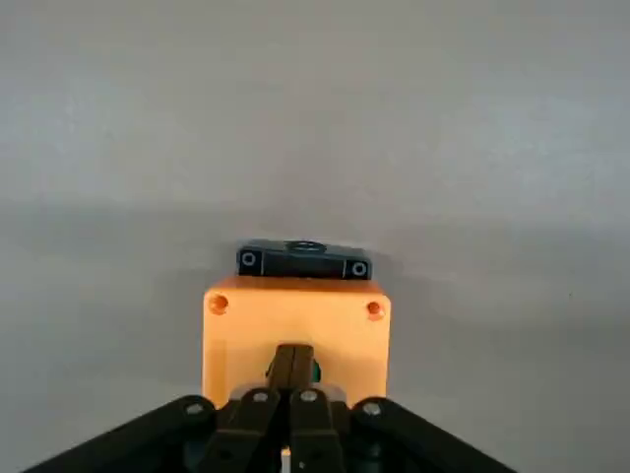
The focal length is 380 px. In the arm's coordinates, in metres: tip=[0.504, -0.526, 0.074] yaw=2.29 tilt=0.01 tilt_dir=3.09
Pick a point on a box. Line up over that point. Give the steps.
Box: pixel (295, 315)
Where the gripper would land: (304, 311)
Error right in the image ≈ 0.000 m
Error up in the image ≈ 0.018 m
Image right, in the arm's axes = (cos(yaw), sin(yaw)) = (cos(2.29), sin(2.29)) = (-0.659, 0.752)
Image up, in the arm's axes = (-sin(yaw), cos(yaw)) = (-0.752, -0.659)
Move = error right × image right + error up × image up = 0.000 × (-0.659, 0.752) + 0.018 × (-0.752, -0.659) = (-0.014, -0.012) m
New position = tip + move = (0.504, -0.526) + (-0.014, -0.012) = (0.490, -0.538) m
Distance to move = √((-0.014)² + (-0.012)²) = 0.018 m
Lined up to begin with (within 0.02 m)? 0.018 < 0.02, so yes
